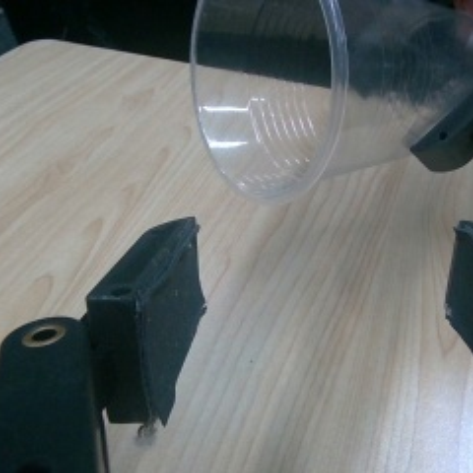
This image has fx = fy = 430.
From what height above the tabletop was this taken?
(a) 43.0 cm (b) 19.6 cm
b
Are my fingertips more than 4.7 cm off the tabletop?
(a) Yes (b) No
a
